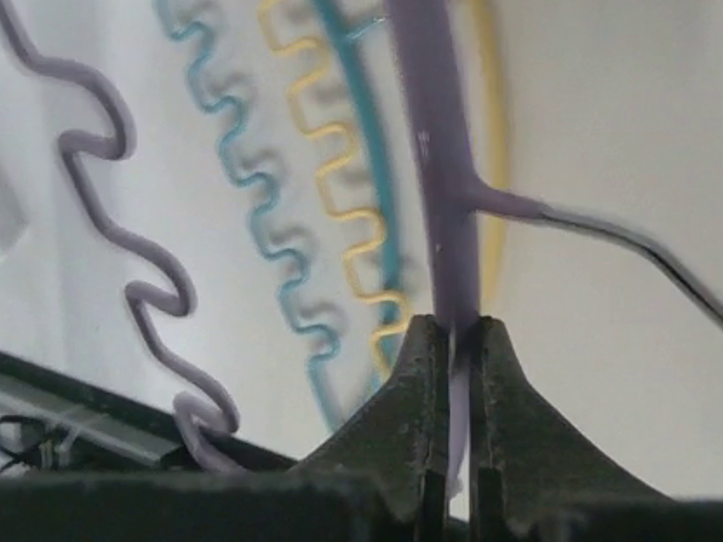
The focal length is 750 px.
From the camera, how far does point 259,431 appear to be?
519 millimetres

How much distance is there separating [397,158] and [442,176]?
10.88 inches

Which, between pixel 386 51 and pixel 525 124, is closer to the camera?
pixel 525 124

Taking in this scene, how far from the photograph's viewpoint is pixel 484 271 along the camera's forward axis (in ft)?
1.278

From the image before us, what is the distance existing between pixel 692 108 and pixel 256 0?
0.252 meters

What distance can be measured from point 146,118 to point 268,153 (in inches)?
4.05

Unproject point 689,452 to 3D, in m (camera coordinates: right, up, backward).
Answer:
(0.160, -0.089, -0.350)

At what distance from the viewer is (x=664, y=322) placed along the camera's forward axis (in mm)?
340

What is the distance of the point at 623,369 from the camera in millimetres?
358

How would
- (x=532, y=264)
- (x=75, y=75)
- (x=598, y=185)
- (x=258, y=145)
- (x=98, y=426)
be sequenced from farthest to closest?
1. (x=98, y=426)
2. (x=75, y=75)
3. (x=258, y=145)
4. (x=532, y=264)
5. (x=598, y=185)

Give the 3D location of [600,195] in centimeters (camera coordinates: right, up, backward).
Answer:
(11.4, 3.6, -34.3)

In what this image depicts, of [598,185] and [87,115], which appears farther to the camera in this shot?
[87,115]

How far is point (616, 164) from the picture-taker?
13.19 inches

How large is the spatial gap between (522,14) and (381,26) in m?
0.080

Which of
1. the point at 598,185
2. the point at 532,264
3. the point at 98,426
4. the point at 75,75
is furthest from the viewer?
the point at 98,426

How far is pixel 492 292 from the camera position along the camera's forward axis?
1.279 ft

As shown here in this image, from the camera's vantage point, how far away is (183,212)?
1.666ft

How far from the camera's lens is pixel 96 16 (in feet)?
1.671

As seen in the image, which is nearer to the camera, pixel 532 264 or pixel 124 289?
pixel 532 264

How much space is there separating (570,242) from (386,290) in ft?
0.378

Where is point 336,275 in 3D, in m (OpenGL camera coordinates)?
(-0.013, -0.002, -0.446)

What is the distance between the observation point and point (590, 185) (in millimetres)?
345

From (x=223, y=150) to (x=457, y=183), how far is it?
362mm
